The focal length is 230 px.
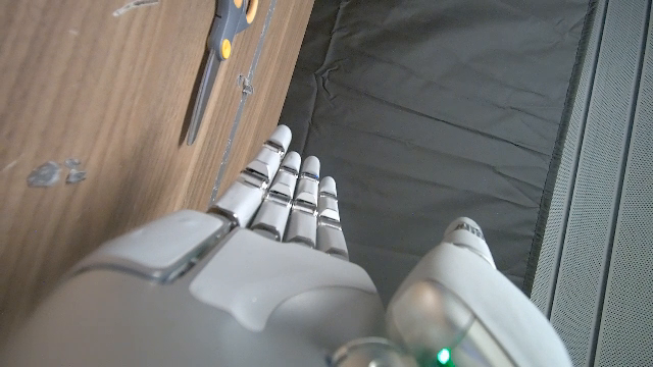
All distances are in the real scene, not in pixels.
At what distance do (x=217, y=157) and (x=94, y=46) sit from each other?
18.5cm

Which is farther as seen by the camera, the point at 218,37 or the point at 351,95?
the point at 351,95

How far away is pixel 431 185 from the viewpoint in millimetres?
647

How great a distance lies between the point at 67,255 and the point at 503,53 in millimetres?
961

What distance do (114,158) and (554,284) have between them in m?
1.772

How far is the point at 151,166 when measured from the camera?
18.7 centimetres

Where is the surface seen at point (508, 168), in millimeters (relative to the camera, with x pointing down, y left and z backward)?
(-63, -530, -674)

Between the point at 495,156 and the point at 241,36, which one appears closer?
the point at 241,36

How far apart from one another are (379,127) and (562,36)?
64.1 centimetres

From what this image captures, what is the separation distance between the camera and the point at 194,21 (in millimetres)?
189

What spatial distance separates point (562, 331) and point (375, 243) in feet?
4.218

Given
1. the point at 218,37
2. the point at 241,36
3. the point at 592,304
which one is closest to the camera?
the point at 218,37

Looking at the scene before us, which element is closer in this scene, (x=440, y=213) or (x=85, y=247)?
(x=85, y=247)

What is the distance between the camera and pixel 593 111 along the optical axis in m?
1.194

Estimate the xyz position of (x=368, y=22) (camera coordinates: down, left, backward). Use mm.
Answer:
(-435, -107, -632)

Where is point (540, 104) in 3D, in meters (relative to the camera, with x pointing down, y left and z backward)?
(-0.245, -0.637, -0.689)

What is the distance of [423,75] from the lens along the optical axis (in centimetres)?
65.0

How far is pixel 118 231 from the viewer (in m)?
0.172

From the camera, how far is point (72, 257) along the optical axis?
0.467 feet

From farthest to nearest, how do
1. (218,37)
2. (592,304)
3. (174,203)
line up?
(592,304) > (174,203) > (218,37)

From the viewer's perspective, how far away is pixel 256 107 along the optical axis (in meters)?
0.395

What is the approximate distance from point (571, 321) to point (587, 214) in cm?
50.0

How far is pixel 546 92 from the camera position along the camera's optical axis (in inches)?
27.20
